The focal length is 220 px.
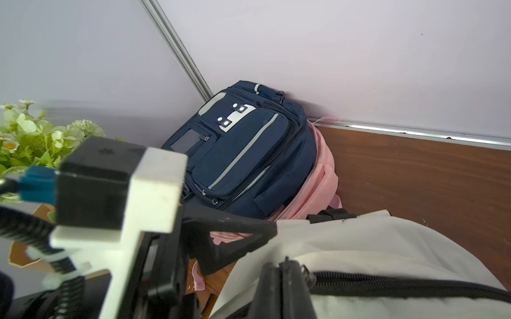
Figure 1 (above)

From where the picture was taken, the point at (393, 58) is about 39 cm away.
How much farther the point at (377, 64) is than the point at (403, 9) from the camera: 9 cm.
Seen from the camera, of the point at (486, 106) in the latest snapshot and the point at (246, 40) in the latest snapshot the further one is the point at (246, 40) in the latest snapshot.
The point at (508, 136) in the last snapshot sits 38 cm from the camera.
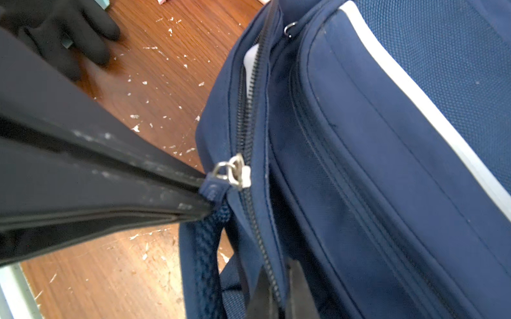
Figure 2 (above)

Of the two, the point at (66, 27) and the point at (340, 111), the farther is the point at (66, 27).
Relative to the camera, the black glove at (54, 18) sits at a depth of 24 cm.
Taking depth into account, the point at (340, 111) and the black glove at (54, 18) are 32 cm apart.
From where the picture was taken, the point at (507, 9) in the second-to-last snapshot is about 27 cm away.
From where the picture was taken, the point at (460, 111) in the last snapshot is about 13 cm away.
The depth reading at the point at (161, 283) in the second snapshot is 21 cm.
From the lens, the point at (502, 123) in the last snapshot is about 13 cm away.
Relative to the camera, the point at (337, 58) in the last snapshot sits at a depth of 13 cm.
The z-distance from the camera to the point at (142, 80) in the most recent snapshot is 27 cm.
